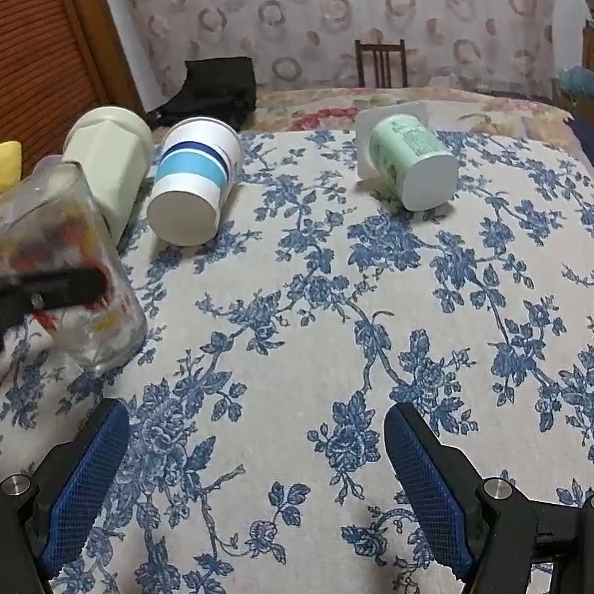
Input: Quick check: width of the cup at pixel (200, 166)?
Output: 5.3 centimeters
Input: I want to know how far the cup at pixel (200, 166) is from the camera.
Output: 25.9 centimeters
Input: How much distance separates the camera from the blue-flowered bedspread at pixel (254, 564)?
Output: 12.8 centimeters
